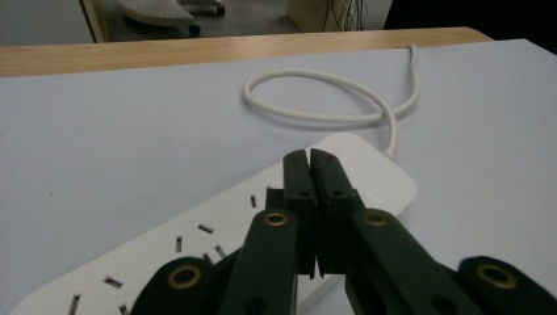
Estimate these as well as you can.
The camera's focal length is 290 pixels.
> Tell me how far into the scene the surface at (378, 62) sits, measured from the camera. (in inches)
13.8 in or so.
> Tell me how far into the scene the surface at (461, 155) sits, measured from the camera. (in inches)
9.9 in or so.
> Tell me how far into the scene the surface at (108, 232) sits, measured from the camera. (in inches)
6.2 in or so.
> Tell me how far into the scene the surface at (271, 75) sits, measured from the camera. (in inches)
11.3 in or so.
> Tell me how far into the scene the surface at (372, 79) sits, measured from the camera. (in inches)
12.5 in or so.
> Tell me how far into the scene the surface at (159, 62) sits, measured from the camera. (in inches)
12.3 in or so.
